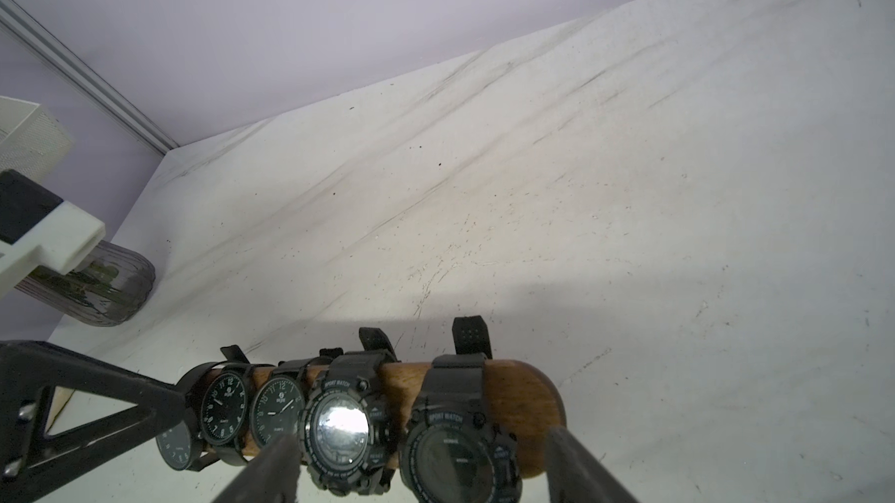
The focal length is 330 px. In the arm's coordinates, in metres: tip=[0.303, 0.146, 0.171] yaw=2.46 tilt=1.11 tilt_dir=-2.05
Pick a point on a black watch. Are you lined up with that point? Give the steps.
Black watch: pixel (458, 453)
Spot straight below the gripper: (471, 466)
Gap right in the picture ≈ -0.005 m
Gap up in the picture ≈ 0.004 m
Picture right, in the arm's axes = (cos(yaw), sin(yaw)) = (cos(2.46), sin(2.46)) = (-0.777, 0.630)
Picture up, in the arm's axes = (-sin(yaw), cos(yaw)) = (-0.630, -0.777)
Move = gap right × picture right + gap up × picture up = -0.005 × (-0.777, 0.630) + 0.004 × (-0.630, -0.777) = (0.001, -0.006) m
Goal = tip + move = (0.303, 0.146) + (0.001, -0.006) = (0.304, 0.140) m
Length of the move = √(0.001² + (-0.006)²) = 0.006 m
Lined up (within 0.02 m)? 0.006 < 0.02, so yes
